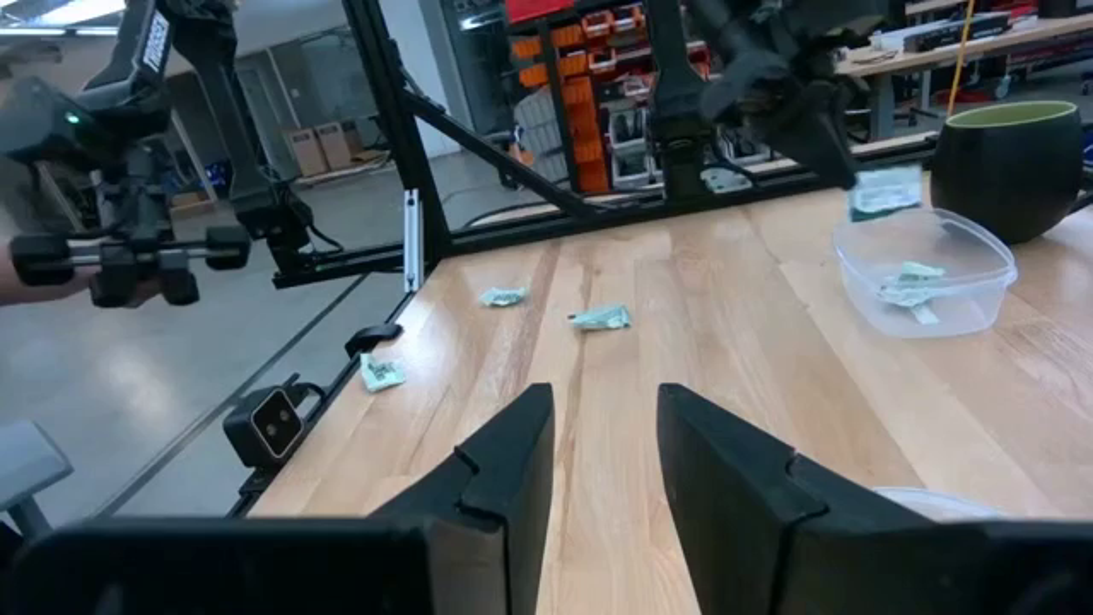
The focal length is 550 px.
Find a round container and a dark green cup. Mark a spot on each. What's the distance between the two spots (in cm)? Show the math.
Round container: pixel (931, 238), depth ≈ 50.8 cm
Dark green cup: pixel (1008, 180), depth ≈ 43.7 cm
Offset in the image plane ≈ 4.0 cm
Depth offset = 50.8 - 43.7 = 7.1 cm
Distance = √(offset in the image plane² + depth offset²) = √(4.0² + 7.1²) = 8.1 cm
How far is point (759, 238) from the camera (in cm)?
60.5
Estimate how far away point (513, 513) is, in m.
0.06
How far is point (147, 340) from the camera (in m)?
3.28
